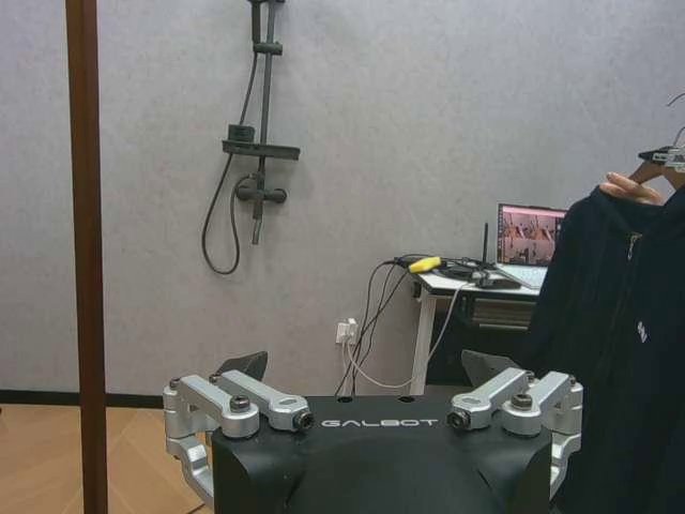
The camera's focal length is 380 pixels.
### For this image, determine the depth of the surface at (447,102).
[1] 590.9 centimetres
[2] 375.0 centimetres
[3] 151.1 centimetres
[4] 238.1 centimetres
[3] 151.1 centimetres

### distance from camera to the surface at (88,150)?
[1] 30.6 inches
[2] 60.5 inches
[1] 30.6 inches

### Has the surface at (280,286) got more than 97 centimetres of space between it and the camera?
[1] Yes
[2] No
[1] Yes

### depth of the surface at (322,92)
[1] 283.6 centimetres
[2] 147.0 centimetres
[2] 147.0 centimetres

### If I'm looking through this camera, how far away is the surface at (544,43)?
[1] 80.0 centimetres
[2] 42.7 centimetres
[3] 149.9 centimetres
[3] 149.9 centimetres

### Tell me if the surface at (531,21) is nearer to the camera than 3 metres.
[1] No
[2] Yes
[2] Yes

